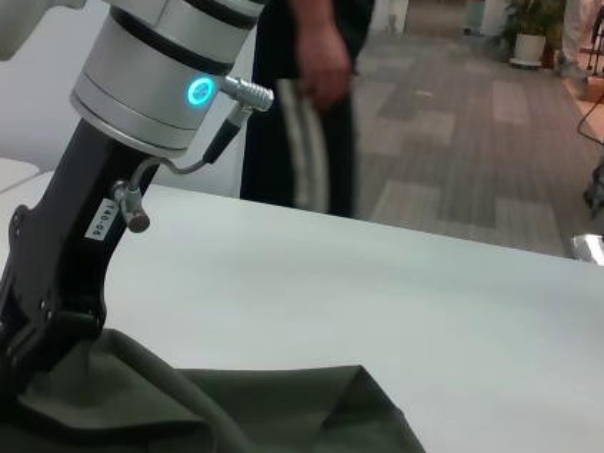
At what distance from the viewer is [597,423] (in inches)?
21.13

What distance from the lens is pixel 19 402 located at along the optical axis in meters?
0.457

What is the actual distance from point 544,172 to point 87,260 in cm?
355.0

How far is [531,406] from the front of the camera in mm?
547

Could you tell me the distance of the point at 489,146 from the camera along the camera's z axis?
4112mm

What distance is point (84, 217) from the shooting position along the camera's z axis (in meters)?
0.412

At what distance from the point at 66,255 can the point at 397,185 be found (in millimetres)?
3001

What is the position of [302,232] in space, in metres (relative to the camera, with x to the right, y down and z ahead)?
(0.000, 0.005, 0.803)

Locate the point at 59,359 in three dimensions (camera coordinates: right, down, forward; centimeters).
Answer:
(-12.4, 6.8, 44.3)

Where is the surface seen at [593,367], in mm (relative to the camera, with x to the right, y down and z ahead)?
(198, 96, 607)

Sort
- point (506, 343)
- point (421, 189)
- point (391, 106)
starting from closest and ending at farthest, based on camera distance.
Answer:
point (506, 343)
point (421, 189)
point (391, 106)

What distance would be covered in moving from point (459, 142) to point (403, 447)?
377.5 centimetres

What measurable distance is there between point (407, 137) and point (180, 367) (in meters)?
3.658

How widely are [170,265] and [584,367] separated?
31.7 cm

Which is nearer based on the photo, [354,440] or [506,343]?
[354,440]

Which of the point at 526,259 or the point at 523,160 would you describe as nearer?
the point at 526,259

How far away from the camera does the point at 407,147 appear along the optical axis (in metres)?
3.935

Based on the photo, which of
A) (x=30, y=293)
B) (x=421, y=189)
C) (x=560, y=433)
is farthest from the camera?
(x=421, y=189)

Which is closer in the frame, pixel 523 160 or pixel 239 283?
pixel 239 283

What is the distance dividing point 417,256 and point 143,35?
446 mm

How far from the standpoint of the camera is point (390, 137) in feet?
13.398

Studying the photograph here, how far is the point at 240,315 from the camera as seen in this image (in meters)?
0.622

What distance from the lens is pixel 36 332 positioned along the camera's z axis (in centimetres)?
42.7
